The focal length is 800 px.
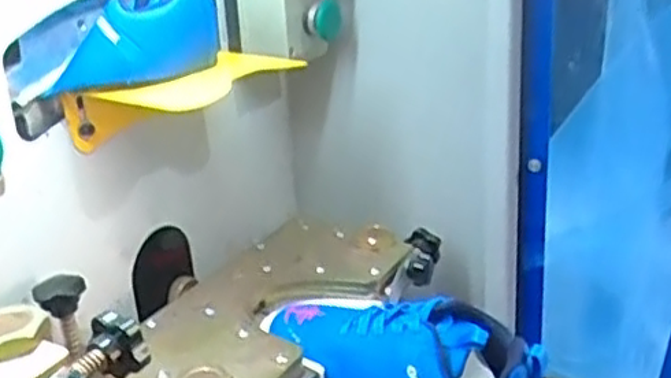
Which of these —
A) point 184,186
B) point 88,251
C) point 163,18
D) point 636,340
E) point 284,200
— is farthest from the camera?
point 284,200

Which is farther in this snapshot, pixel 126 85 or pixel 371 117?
pixel 371 117

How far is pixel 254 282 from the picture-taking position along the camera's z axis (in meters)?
0.710

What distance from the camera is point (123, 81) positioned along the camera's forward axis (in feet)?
1.893

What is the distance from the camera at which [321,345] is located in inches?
23.91

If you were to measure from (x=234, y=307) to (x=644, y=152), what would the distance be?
38.5 centimetres

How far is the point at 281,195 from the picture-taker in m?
0.942

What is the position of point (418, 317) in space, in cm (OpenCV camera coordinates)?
(6.0, 9.3, 58.7)

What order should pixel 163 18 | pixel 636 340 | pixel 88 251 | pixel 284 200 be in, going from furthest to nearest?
pixel 284 200 → pixel 636 340 → pixel 88 251 → pixel 163 18

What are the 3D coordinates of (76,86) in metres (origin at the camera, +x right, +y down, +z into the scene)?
(-0.194, -0.076, 0.590)

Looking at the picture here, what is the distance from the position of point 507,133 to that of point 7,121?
47.6cm

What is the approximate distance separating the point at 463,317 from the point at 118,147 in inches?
12.18

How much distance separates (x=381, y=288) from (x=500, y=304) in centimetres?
32.5

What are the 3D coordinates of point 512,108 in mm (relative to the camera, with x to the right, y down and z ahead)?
(177, -80, 807)

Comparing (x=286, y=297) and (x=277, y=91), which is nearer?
(x=286, y=297)

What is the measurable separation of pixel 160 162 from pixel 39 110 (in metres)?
0.128

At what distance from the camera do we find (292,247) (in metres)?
0.749

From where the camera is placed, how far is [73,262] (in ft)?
2.106

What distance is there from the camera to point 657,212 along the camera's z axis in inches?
28.88

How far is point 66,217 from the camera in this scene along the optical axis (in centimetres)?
63.3

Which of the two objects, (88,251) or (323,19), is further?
(323,19)

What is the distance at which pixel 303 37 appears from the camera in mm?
786

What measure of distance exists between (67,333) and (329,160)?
1.364 feet
